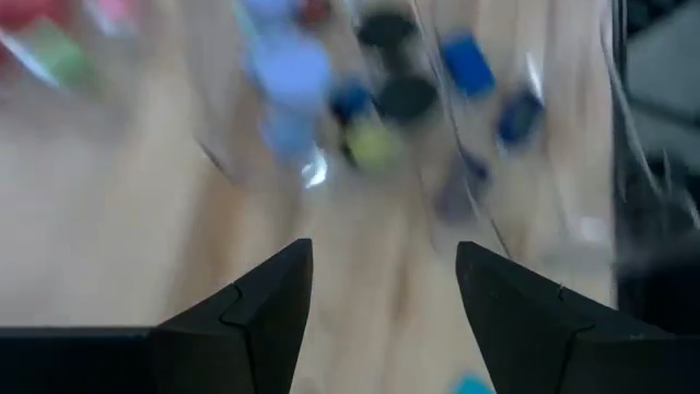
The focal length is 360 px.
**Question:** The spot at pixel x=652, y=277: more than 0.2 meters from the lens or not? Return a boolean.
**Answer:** true

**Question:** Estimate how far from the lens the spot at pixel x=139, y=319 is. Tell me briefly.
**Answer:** Looks like 0.254 meters.

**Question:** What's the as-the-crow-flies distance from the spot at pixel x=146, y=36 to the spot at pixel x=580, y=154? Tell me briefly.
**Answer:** The distance is about 0.446 meters.

